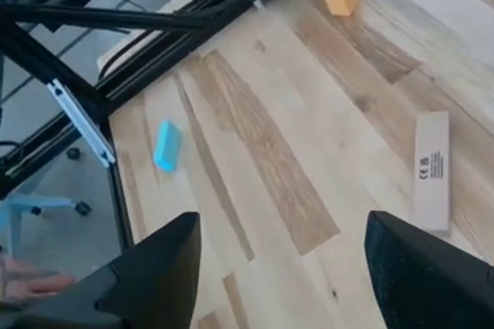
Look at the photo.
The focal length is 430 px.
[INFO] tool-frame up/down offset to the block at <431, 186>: down: 0.100 m
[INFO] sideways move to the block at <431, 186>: right: 0.156 m
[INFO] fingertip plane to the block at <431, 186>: 0.252 m
